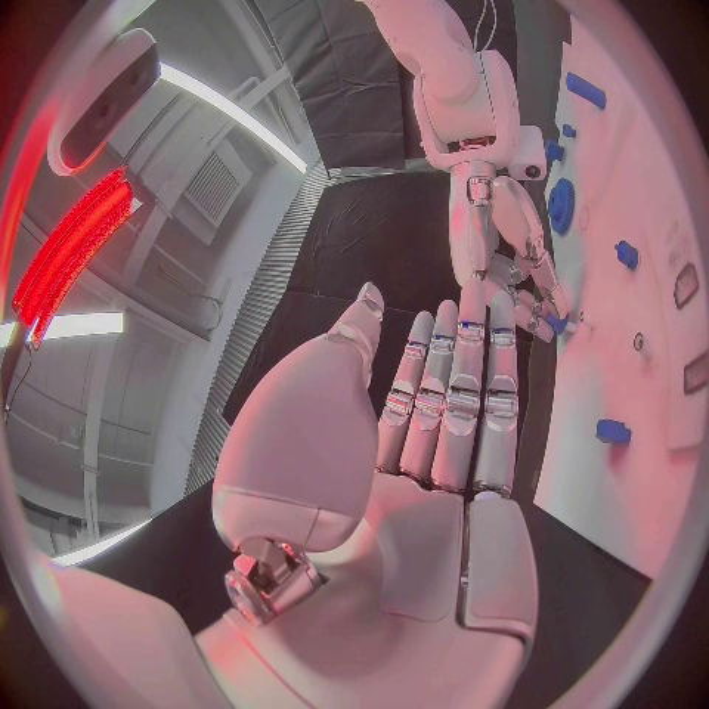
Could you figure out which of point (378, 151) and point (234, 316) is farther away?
Point (234, 316)
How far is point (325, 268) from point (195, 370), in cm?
130.7cm
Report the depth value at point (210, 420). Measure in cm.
114.6cm
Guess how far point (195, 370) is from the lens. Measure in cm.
134.4cm
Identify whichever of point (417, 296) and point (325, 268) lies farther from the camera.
Point (325, 268)
